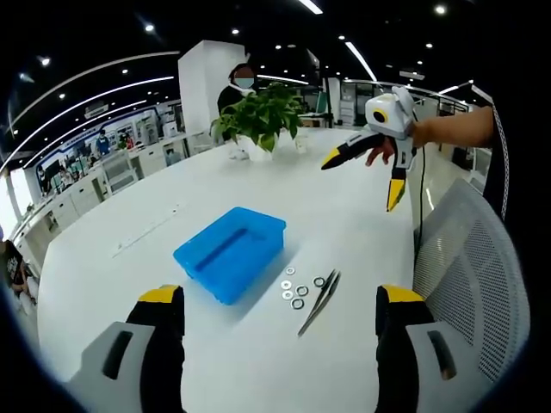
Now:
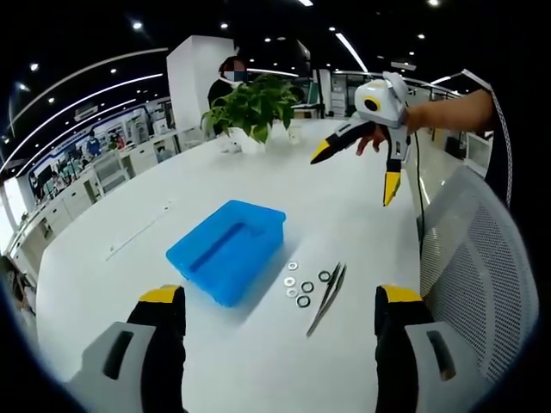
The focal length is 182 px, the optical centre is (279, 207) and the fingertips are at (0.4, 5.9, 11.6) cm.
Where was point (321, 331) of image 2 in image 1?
[313, 332]
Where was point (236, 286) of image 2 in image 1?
[237, 287]
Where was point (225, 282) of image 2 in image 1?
[226, 282]
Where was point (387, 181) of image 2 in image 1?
[392, 188]
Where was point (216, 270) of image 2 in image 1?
[219, 271]
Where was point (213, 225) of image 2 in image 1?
[218, 230]
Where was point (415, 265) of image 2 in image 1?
[409, 276]
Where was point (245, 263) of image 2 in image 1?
[246, 266]
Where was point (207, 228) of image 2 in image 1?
[212, 232]
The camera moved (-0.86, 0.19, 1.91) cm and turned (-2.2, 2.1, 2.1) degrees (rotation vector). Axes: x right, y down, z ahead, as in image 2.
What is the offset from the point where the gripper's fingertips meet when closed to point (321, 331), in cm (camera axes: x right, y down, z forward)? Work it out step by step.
In image 1: (313, 332)
Lens distortion: too large to triangulate
Depth by eye ≈ 17.5 cm
Right of the camera ≈ 5.0 cm
Down from the camera ≈ 14.6 cm
From the fingertips = (right, down, depth) - fingertips = (5.0, 14.6, 17.5) - (0.4, 5.9, 11.6) = (4.6, 8.7, 5.9) cm
Between the fingers? no
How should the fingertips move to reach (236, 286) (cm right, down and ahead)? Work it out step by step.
In image 1: (237, 287)
Lens distortion: small
Corrected for the turn = (237, 287) rotated by (2.2, -2.1, -2.1) degrees = (233, 281)
Parallax in y = 281 - 286 = -5 px, too small to triangulate
Depth by eye ≈ 20.9 cm
Right of the camera ≈ -5.4 cm
Down from the camera ≈ 10.0 cm
From the fingertips = (right, down, depth) - fingertips = (-5.4, 10.0, 20.9) - (0.4, 5.9, 11.6) = (-5.8, 4.1, 9.3) cm
Between the fingers? no
